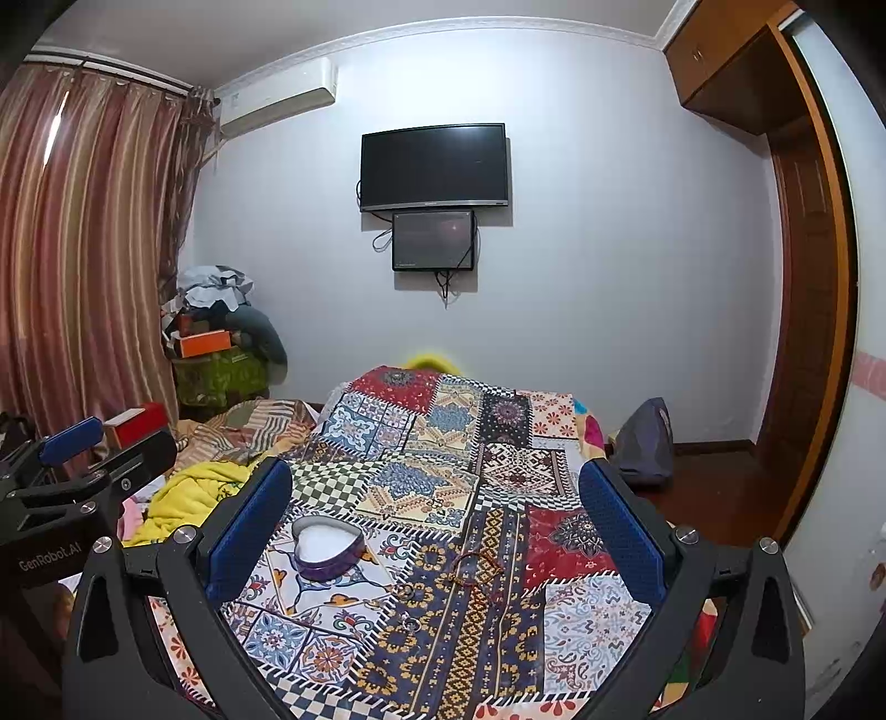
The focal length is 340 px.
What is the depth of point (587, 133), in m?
1.30
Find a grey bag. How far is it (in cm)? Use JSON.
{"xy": [644, 441], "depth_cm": 137.6}
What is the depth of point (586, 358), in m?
1.60
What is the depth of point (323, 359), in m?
1.90
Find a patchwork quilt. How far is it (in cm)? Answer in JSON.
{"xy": [484, 598], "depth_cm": 34.6}
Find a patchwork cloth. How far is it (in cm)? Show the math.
Position in the image: (407, 388)
Opposite edges: (367, 372), (433, 395)
Apparent size = √((433 − 367)² + (395 − 372)²) = 70 px
True size ≈ 22.3 cm
Distance from the camera = focal length × true size / apparent size = 340 × 22.3 / 70 = 108.3 cm
